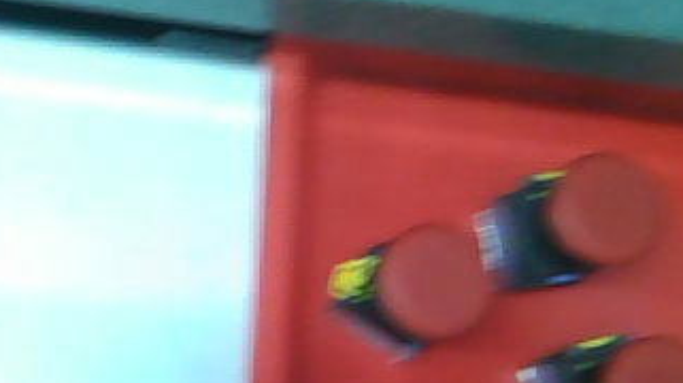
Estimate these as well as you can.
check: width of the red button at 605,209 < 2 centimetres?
No.
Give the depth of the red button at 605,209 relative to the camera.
About 34.1 centimetres.
